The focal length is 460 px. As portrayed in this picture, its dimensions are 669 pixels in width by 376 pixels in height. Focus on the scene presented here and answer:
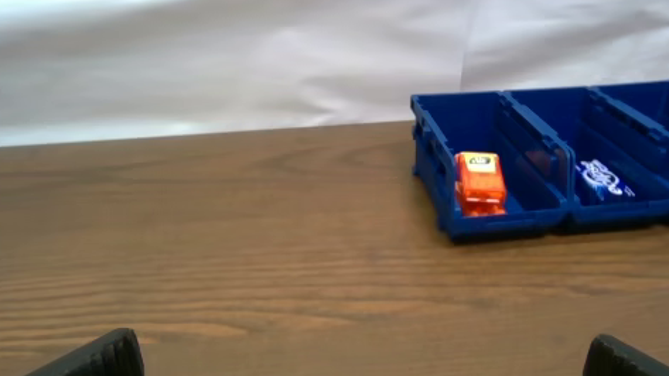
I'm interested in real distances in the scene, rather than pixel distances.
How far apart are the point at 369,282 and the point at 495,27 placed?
1.267 feet

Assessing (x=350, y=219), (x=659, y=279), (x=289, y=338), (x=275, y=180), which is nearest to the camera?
(x=289, y=338)

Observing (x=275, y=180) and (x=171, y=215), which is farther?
(x=275, y=180)

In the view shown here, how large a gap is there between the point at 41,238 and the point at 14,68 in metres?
0.266

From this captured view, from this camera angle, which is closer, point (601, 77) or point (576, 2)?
point (576, 2)

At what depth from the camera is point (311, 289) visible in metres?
0.359

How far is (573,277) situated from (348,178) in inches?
9.68

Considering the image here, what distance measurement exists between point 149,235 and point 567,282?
36.6 cm

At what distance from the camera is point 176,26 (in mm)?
558

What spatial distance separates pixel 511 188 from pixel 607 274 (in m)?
0.130

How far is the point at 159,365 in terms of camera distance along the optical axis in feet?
1.003

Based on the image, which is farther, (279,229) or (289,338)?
(279,229)

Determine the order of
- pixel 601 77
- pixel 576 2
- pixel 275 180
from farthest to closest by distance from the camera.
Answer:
pixel 601 77
pixel 576 2
pixel 275 180

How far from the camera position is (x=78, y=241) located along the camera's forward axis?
431mm

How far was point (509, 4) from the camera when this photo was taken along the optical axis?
0.555m

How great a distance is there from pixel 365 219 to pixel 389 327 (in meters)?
0.134

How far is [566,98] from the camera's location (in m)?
0.492

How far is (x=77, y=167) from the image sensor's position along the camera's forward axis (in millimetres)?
563

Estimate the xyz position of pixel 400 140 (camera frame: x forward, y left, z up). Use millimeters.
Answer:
(585, -86, 61)

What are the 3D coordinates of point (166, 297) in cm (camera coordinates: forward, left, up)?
(36.1, 13.1, -8.5)

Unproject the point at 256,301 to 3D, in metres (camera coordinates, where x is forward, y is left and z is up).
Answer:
(0.352, 0.059, -0.087)

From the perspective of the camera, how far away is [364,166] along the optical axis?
52.9 cm

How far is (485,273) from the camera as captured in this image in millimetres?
364
